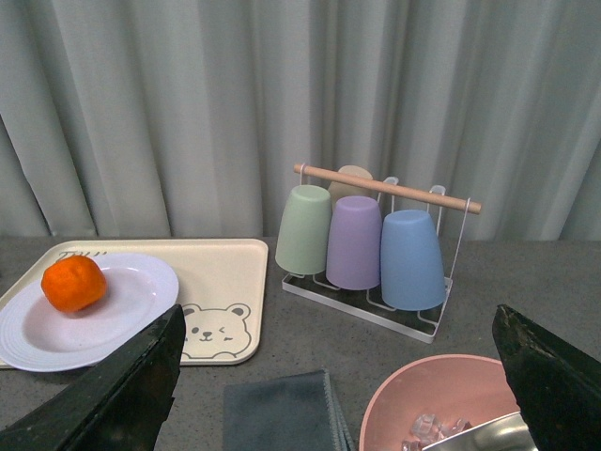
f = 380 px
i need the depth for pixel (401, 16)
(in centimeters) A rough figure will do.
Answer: It's roughly 56 centimeters from the lens.
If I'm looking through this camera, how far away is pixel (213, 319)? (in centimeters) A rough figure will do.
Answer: It's 52 centimeters away.
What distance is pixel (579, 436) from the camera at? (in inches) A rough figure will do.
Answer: It's about 3 inches away.
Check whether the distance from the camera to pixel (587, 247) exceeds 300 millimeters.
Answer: yes
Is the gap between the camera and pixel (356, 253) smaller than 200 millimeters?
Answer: no
